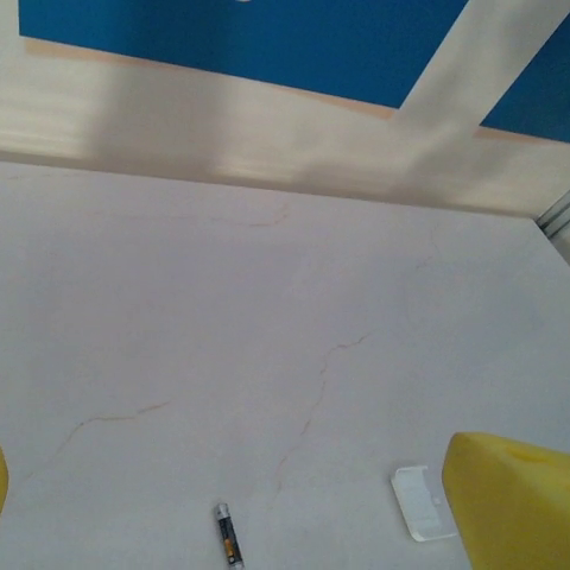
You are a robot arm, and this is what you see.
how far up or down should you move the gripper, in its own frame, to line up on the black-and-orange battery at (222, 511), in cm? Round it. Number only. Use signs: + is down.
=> 21
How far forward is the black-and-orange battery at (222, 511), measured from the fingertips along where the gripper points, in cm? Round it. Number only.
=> 16
